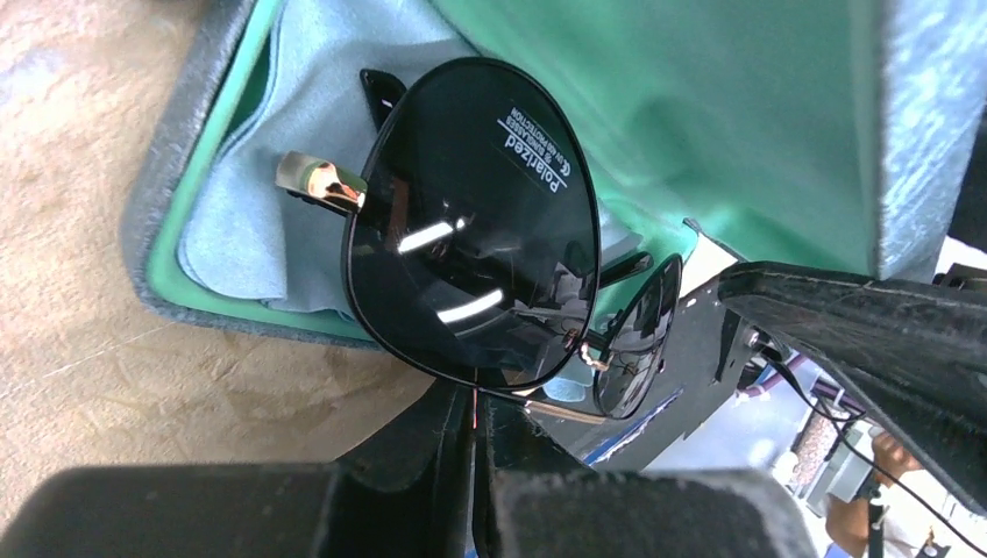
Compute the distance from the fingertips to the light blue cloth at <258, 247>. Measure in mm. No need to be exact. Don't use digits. seventy-five millimetres
